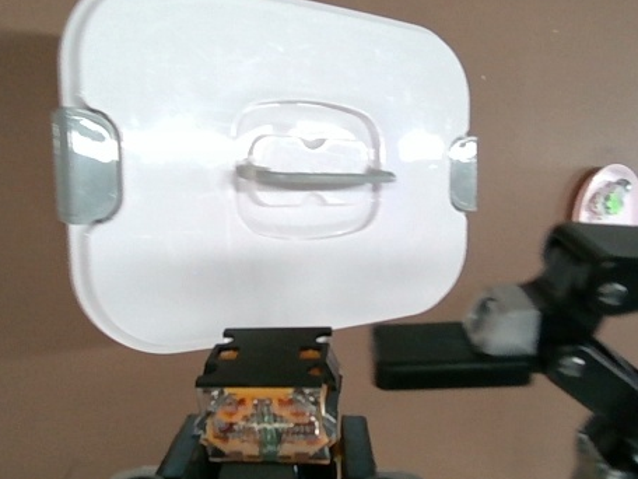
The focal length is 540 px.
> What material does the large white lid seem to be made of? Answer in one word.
Plastic
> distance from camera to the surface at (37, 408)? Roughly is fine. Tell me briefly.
Depth: 17 inches.
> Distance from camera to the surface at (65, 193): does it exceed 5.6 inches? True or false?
true
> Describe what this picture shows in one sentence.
A white lidded container with grey side clips and a grey handle sits on a brown surface, with black gripper parts and a clear-cased orange component in the foreground and a small pinkish round object at the right edge.
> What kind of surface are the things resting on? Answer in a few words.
A plain brown surface
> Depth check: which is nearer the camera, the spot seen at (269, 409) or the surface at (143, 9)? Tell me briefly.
the spot seen at (269, 409)
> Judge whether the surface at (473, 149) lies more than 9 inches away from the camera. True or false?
true
